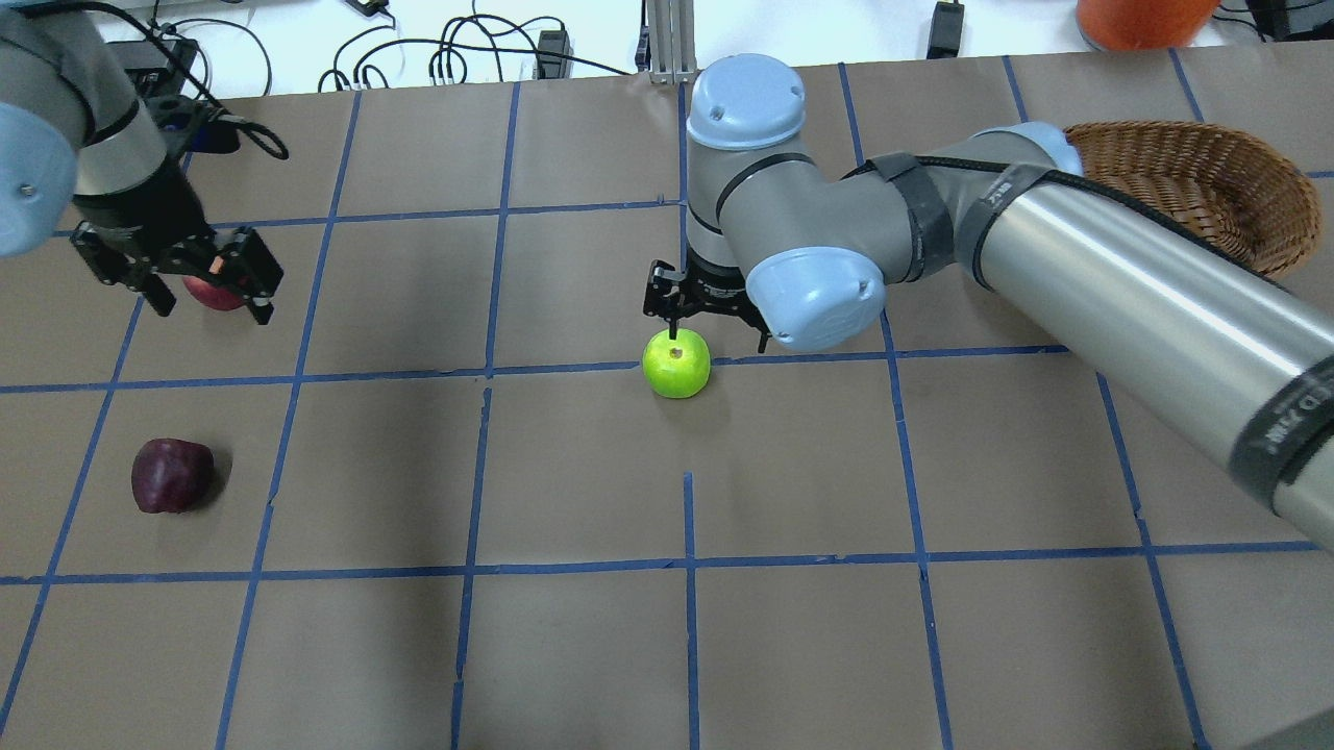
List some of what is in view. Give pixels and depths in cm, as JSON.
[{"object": "dark purple apple", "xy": [170, 474], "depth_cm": 79.0}, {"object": "black power brick", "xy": [549, 67], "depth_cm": 116.8}, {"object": "black power adapter", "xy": [945, 31], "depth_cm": 115.7}, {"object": "aluminium frame post", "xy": [672, 56], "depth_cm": 102.6}]
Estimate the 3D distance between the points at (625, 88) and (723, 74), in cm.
65.4
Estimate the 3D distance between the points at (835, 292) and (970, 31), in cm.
98.5
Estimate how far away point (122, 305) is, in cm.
96.8
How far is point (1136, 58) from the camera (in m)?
1.039
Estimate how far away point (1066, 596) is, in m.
0.749
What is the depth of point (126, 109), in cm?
48.8
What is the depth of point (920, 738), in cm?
70.2
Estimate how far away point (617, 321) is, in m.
0.909
